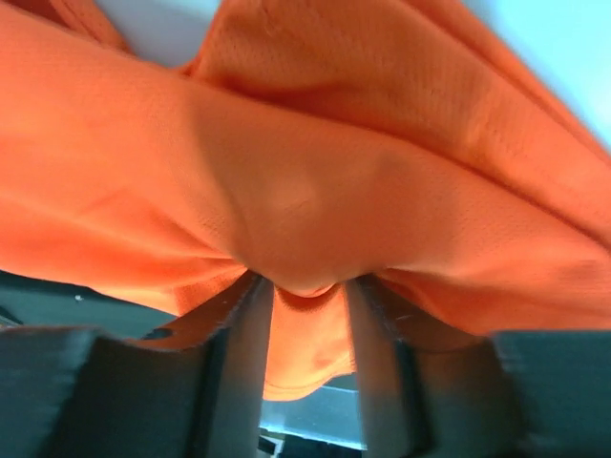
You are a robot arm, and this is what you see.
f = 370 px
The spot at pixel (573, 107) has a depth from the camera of 10.6cm.
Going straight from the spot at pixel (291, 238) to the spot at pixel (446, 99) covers 6.9cm.
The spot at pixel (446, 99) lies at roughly 11.3cm from the camera.
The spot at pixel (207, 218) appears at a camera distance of 13.8cm.
